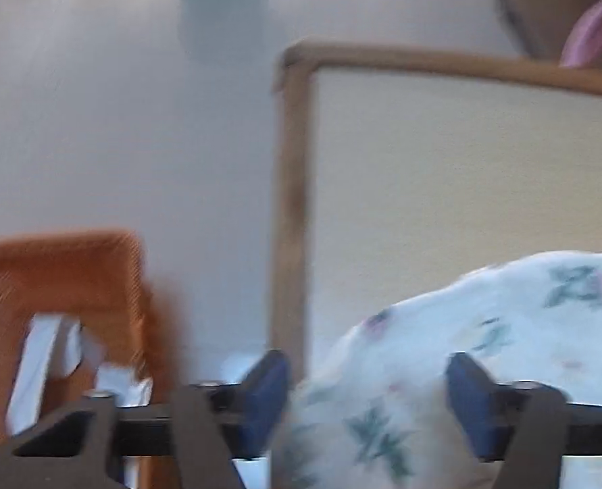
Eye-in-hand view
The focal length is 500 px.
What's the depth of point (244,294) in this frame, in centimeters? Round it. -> Looks like 70 cm.
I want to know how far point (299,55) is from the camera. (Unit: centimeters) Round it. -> Its depth is about 29 cm.
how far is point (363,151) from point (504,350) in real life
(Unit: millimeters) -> Close to 151 mm.
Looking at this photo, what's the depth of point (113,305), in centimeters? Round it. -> Around 65 cm.
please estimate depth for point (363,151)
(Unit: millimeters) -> Estimated at 267 mm.
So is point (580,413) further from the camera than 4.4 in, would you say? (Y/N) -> N.
